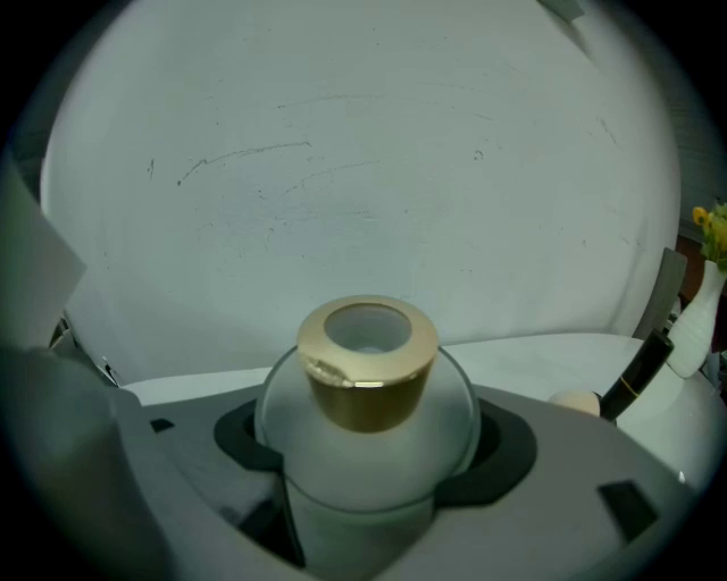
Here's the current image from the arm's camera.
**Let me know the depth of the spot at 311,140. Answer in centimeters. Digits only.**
11

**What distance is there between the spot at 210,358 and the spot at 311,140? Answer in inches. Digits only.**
12

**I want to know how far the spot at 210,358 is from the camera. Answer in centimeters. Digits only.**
19

